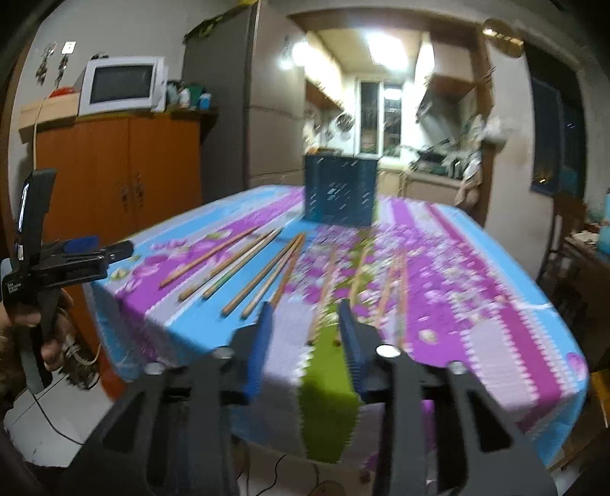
1. Can you estimate how wide the basket actually is?
about 13.8 cm
2. between the chopsticks and the basket which is further from camera
the basket
